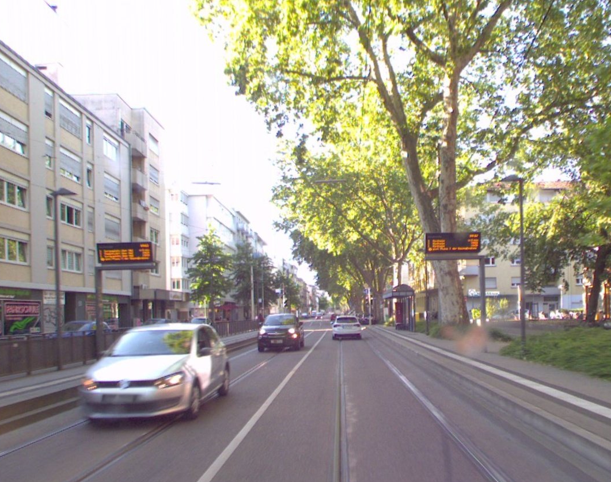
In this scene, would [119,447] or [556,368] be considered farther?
[556,368]

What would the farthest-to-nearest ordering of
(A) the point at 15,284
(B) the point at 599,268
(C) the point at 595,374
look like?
(B) the point at 599,268, (A) the point at 15,284, (C) the point at 595,374

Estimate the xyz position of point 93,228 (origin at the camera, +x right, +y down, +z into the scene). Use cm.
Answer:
(-1393, -66, 3813)

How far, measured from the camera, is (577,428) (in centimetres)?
516

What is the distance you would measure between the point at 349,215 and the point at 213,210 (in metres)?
25.5

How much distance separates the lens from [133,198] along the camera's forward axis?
158 feet

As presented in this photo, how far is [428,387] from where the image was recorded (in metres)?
10.7

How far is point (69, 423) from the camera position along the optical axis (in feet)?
27.0

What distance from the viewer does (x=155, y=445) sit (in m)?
6.62

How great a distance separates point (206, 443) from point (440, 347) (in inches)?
509

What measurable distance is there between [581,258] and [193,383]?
119 feet

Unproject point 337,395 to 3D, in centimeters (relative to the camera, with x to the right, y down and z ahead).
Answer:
(61, 287, 1016)

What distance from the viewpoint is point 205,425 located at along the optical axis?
25.2 feet

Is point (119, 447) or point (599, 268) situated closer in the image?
point (119, 447)

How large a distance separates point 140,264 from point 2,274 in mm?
14703

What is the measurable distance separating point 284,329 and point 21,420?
1588 centimetres

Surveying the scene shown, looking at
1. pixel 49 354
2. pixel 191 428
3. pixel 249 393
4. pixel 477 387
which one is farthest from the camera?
pixel 49 354

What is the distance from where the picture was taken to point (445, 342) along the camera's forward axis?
69.6 feet

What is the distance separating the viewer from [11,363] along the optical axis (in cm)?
1250

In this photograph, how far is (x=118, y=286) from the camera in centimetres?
4173

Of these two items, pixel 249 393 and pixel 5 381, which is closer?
pixel 249 393

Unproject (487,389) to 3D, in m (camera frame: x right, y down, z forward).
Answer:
(2.85, 2.28, 8.35)

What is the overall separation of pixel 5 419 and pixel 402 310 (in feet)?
112
